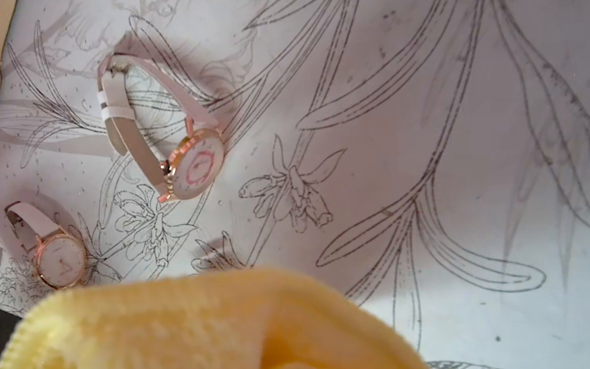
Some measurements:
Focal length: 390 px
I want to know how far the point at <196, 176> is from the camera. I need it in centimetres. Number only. 16.7
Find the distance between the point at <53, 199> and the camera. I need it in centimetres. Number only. 21.5
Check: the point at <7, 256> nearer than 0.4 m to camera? Yes.
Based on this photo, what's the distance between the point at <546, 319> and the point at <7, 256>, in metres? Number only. 0.292
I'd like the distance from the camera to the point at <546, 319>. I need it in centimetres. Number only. 15.3
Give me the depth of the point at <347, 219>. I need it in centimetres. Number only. 16.7
